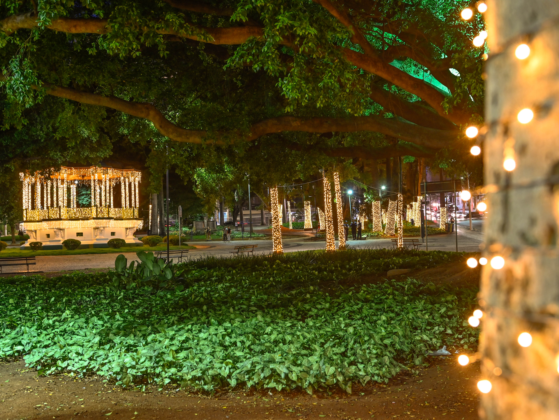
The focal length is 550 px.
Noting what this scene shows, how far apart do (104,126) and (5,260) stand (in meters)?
7.63

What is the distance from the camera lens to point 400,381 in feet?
20.3

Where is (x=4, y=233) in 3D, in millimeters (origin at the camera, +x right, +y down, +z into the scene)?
(-36469, 3147, 72690)

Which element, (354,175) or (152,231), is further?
(152,231)

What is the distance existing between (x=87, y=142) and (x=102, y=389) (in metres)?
17.3

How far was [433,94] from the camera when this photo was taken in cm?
1138

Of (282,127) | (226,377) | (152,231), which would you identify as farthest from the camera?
(152,231)

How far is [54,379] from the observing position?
6.49 metres

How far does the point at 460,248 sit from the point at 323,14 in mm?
20354

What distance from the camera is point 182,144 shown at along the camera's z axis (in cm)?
1659

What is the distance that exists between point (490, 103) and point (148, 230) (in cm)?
5793

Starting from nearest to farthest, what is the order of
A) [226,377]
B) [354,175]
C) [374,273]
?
[226,377] → [374,273] → [354,175]

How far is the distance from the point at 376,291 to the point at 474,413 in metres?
6.43

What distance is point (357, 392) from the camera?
5782 millimetres

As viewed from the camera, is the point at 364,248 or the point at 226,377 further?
the point at 364,248

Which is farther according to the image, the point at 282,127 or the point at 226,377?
the point at 282,127

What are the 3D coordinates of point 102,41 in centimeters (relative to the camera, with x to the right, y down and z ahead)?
(-310, -295, 958)

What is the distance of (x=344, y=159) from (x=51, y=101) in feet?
39.4

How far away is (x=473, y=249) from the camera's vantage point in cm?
2836

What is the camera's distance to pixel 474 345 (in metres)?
7.43

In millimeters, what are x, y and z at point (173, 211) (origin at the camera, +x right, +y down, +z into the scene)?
(-13092, 133, 67372)

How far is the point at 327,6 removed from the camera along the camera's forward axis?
32.2ft

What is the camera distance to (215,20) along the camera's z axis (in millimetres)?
13055
